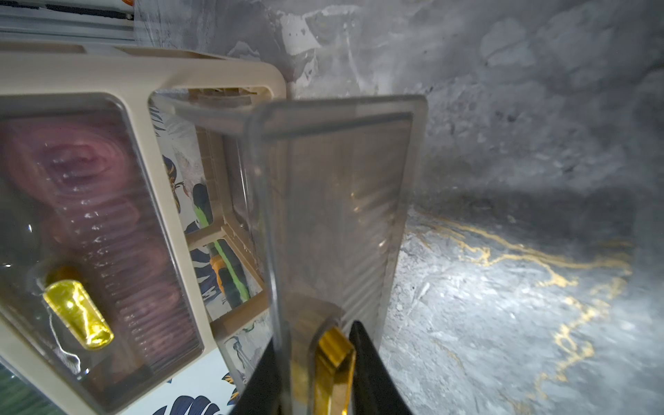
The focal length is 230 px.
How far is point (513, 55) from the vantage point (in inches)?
2.91

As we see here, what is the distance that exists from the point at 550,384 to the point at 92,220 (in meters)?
0.219

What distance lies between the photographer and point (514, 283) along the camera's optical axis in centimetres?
9.2

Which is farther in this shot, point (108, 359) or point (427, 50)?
point (108, 359)

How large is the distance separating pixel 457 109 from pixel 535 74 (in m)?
0.023

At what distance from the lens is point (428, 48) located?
0.090 metres

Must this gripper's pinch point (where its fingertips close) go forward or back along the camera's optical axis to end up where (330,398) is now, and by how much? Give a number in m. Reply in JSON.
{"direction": "back", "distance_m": 0.019}

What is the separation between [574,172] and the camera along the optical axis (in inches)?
2.82

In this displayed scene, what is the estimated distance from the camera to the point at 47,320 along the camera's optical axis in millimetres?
119

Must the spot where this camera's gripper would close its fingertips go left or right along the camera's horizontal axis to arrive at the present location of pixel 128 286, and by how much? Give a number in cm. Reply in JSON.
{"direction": "left", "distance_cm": 11.6}

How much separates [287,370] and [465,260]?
8.5 cm

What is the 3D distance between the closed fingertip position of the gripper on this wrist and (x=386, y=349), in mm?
94

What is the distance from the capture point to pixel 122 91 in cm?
10.5

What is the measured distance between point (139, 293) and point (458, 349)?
0.614 feet

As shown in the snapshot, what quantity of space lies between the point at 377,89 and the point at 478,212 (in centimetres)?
6.8

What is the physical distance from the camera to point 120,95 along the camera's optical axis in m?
0.106

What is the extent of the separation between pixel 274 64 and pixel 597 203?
0.172 m

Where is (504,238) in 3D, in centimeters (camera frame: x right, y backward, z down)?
(7.2, -9.1, 1.3)

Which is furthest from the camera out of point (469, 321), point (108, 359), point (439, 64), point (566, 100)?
point (108, 359)

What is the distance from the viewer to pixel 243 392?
0.062 metres

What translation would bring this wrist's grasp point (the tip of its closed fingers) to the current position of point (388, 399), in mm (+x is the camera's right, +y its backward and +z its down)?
(16, 36, -4)

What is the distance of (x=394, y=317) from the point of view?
0.148m

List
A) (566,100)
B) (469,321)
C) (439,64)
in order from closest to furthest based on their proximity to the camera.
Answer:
(566,100) < (439,64) < (469,321)

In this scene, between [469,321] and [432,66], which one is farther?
[469,321]

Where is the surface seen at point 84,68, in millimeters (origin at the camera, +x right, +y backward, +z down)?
(-99, -96, -52)

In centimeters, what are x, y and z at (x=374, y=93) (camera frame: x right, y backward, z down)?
(2.6, -11.3, -5.0)

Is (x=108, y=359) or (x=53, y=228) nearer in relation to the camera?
(x=53, y=228)
